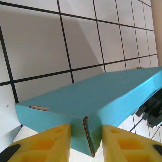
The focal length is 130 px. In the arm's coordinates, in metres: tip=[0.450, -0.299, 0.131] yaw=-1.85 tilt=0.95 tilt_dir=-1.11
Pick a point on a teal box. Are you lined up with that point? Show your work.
Teal box: at (111, 91)
Going straight down, the gripper lands at: (85, 130)
Gap right in the picture ≈ 0.049 m
Gap up in the picture ≈ 0.030 m
Picture right, in the arm's axes = (cos(yaw), sin(yaw)) = (cos(-1.85), sin(-1.85)) = (-0.276, -0.961)
Picture up, in the arm's axes = (-sin(yaw), cos(yaw)) = (0.961, -0.276)
Move = gap right × picture right + gap up × picture up = 0.049 × (-0.276, -0.961) + 0.030 × (0.961, -0.276) = (0.015, -0.055) m
Goal = tip + move = (0.450, -0.299) + (0.015, -0.055) = (0.465, -0.354) m
Distance to move = √(0.015² + (-0.055)²) = 0.057 m
Lined up (within 0.02 m)? 0.057 ≥ 0.02, so no
